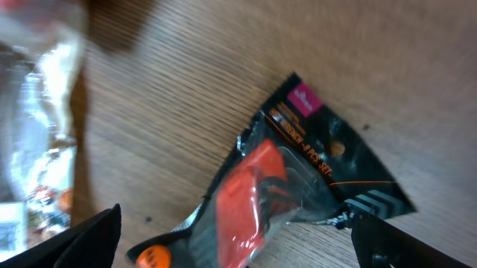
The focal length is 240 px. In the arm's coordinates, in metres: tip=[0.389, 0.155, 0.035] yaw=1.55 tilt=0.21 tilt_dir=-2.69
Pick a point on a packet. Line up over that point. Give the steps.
Packet: pixel (302, 174)
Where the gripper would land: (240, 192)
Error right in the picture ~ 0.030 m
Error up in the picture ~ 0.008 m
Picture right, in the arm's axes = (cos(yaw), sin(yaw)) = (cos(1.55), sin(1.55)) = (0.021, 1.000)
Picture up, in the arm's axes = (-sin(yaw), cos(yaw)) = (-1.000, 0.021)
Move = error right * picture right + error up * picture up = 0.030 * (0.021, 1.000) + 0.008 * (-1.000, 0.021) = (-0.007, 0.030) m
Target = tip + move = (0.389, 0.155) + (-0.007, 0.030) = (0.382, 0.185) m
Distance to move = sqrt((-0.007)**2 + 0.030**2) = 0.031 m
Lined up before the move (within 0.02 m)? 0.031 >= 0.02, so no
